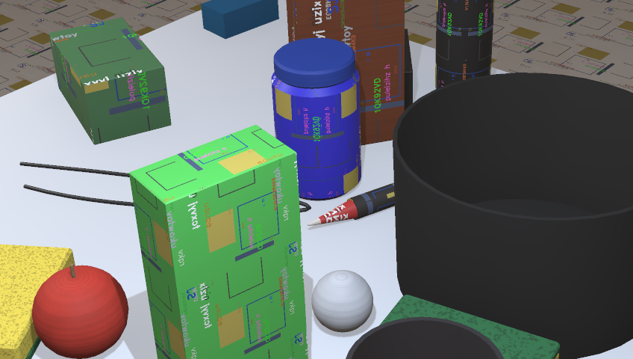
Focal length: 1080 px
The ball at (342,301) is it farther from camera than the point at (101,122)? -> No.
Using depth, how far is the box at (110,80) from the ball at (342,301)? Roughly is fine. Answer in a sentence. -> I get 355 mm.
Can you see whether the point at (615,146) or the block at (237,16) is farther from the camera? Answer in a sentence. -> That's the block at (237,16).
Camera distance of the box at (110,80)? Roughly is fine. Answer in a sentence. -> The depth is 965 mm.
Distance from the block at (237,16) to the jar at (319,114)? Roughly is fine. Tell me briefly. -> Roughly 361 mm in a straight line.
